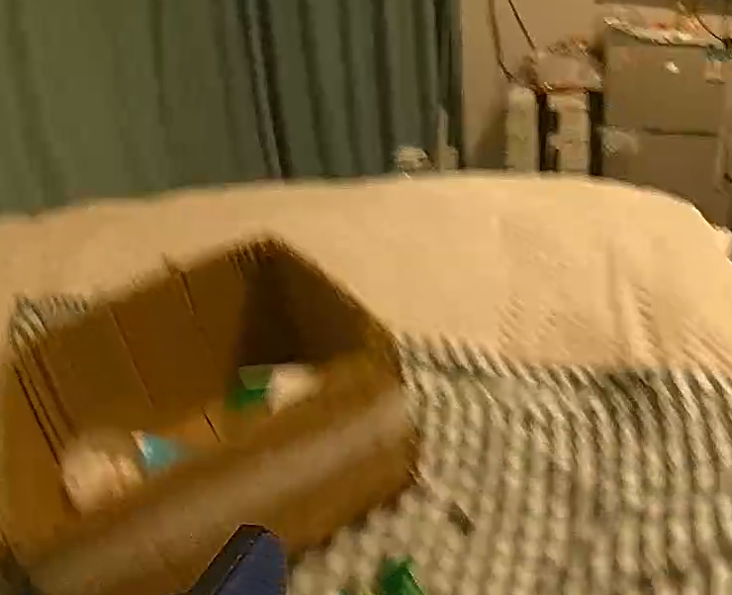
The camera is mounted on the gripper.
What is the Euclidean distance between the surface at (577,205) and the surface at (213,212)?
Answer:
roughly 51.3 cm
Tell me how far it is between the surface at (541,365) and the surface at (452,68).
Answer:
Roughly 201.5 cm.
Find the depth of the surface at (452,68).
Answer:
It's about 229.7 cm away.
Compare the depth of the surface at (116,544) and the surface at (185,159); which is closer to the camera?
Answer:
The surface at (116,544) is the nearer one.
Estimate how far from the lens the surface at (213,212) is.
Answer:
Estimated at 88.2 cm.
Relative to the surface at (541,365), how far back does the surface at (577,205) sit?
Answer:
Just about 15.8 cm.
